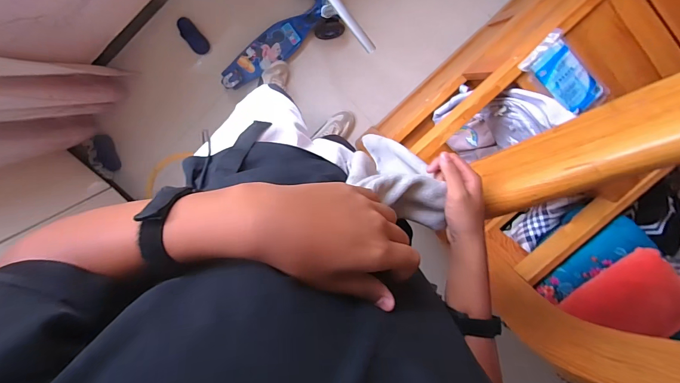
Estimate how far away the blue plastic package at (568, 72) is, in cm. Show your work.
Endpoints: (538, 44), (588, 110)
Physical span ≈ 20.2 cm
Span in the image = √((588 − 538)² + (110 − 44)²) = 83 px
Focal length ≈ 340 px
Distance = focal length × physical span / span in the image = 340 × 20.2 / 83 = 82.7 cm
